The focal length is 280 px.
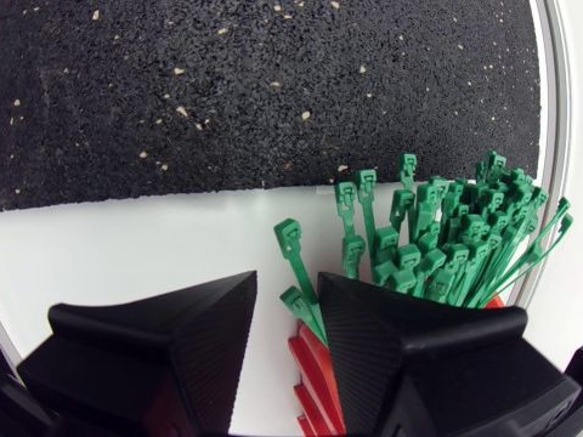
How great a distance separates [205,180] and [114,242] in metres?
0.07

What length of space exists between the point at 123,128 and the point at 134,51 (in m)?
0.04

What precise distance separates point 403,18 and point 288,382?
31.3 centimetres

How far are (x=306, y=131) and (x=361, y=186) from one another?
50 millimetres

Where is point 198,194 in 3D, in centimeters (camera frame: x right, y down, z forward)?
(-4.9, -1.2, 14.1)

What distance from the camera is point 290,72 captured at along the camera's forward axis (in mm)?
130

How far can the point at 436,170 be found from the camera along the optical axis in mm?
184

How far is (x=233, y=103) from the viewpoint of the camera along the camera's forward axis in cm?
12.7

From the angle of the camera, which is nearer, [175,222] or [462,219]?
[462,219]

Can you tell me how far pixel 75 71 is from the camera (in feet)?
0.30

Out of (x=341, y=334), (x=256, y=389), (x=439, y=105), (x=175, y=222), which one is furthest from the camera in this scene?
(x=256, y=389)

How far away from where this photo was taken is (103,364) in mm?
33

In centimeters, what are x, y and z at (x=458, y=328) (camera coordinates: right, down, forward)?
(2.8, 1.9, 3.8)

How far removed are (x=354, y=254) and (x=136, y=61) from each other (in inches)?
5.37

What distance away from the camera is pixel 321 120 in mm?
144

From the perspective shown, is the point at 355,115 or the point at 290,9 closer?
the point at 290,9

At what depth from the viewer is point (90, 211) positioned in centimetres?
12.3

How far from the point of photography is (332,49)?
132 millimetres

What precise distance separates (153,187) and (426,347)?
0.438ft

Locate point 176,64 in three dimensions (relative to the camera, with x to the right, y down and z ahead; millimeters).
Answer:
(-56, -74, 111)

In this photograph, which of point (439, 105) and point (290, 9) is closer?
point (290, 9)

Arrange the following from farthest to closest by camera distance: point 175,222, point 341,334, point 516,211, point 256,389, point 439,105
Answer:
point 256,389 → point 439,105 → point 175,222 → point 516,211 → point 341,334

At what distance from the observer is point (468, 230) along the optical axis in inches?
3.97
